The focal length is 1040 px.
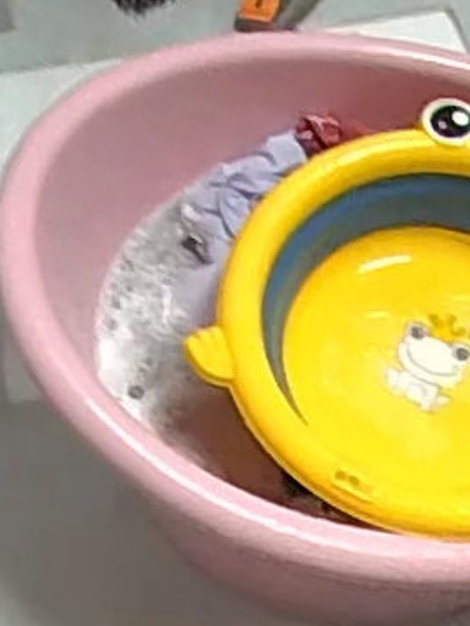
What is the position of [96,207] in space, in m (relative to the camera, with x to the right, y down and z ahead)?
(-0.116, -0.088, 0.863)

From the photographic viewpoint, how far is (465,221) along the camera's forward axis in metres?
0.777

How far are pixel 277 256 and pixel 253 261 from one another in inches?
0.90

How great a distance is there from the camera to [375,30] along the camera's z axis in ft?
4.015

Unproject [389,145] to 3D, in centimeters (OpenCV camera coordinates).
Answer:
(11.3, -12.3, 75.0)

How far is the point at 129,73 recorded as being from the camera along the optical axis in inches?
30.17

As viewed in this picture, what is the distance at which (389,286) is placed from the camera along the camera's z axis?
799 millimetres

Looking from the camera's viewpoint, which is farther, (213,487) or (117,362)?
(117,362)

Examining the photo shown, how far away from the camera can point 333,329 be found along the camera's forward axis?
31.09 inches

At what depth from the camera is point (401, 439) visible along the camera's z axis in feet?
2.504

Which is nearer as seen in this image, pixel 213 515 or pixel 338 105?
pixel 213 515

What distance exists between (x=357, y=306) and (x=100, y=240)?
0.236m

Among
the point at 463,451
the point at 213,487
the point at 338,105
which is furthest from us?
the point at 338,105

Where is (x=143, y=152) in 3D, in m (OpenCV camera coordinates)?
(-0.074, -0.131, 0.833)

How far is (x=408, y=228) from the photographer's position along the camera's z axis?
2.615 ft

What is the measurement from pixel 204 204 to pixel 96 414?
280 mm

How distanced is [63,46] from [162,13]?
13.0cm

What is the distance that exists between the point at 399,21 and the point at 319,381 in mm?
612

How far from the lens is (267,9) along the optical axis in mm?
1187

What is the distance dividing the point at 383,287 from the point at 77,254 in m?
0.267

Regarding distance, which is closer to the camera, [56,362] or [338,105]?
[56,362]

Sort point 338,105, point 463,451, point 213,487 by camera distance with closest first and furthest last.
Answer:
point 213,487
point 463,451
point 338,105

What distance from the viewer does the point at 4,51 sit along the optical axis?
1239mm
